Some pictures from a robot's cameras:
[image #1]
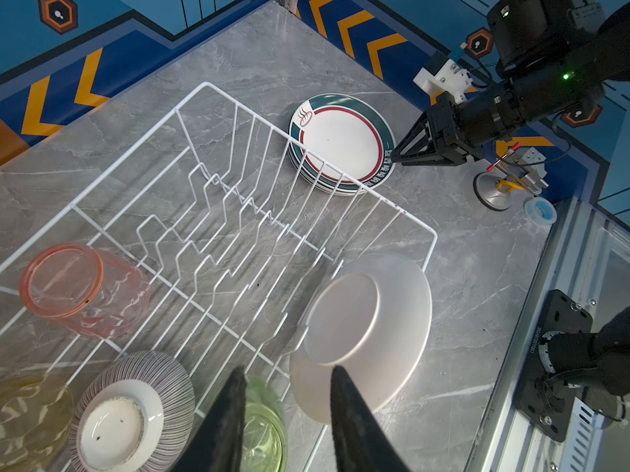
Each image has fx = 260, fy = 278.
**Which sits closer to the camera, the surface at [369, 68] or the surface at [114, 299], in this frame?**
surface at [114, 299]

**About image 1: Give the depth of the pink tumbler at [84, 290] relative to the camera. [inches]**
8

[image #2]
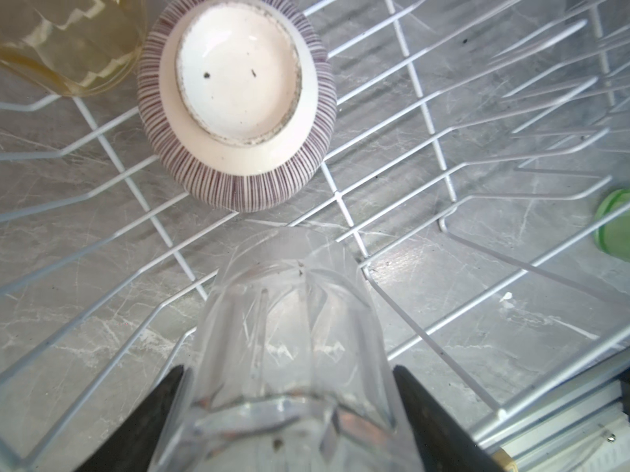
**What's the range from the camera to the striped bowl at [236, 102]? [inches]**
4

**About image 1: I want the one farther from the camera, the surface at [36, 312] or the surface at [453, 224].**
surface at [453, 224]

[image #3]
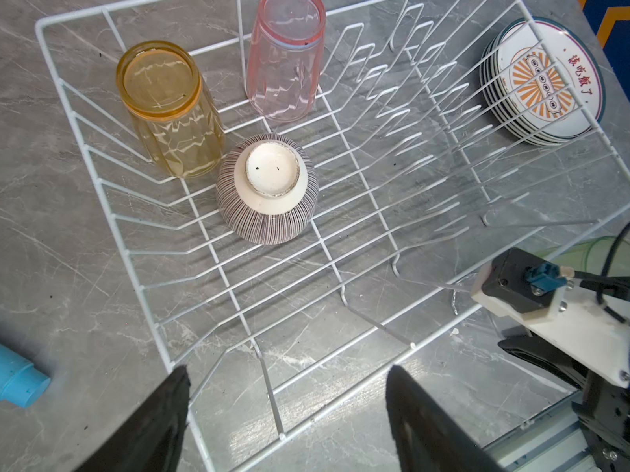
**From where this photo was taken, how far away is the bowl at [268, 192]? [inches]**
9

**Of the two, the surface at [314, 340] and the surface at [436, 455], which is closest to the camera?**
surface at [436, 455]

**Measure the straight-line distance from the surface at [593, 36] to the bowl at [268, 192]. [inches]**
26

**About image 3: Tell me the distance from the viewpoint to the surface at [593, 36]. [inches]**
20

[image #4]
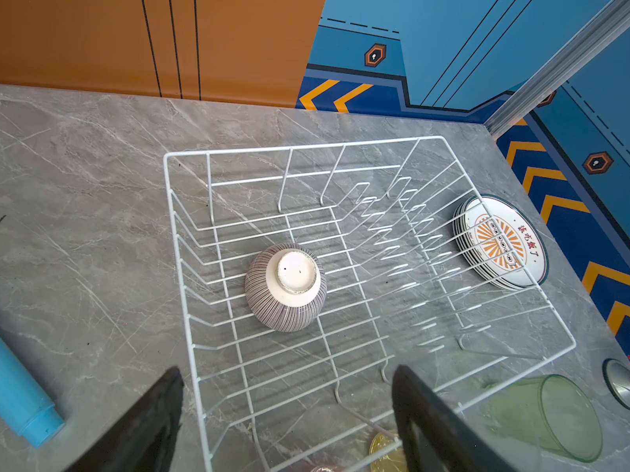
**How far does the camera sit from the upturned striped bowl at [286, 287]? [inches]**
12

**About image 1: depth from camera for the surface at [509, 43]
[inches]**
12

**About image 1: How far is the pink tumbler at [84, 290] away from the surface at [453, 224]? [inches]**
20

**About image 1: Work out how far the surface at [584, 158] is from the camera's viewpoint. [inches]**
21

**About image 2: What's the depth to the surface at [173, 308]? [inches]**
8

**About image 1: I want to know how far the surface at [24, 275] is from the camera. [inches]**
8

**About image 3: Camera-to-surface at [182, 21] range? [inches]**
13

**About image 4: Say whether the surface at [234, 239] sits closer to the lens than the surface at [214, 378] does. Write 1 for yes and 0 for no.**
0

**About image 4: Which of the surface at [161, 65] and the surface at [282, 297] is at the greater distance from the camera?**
surface at [161, 65]

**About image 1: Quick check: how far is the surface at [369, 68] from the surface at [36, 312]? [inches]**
28

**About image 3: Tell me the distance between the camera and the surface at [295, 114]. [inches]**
12

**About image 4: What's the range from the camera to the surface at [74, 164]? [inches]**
14

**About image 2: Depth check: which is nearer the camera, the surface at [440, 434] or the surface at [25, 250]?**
surface at [440, 434]

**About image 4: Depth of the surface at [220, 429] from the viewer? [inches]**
12

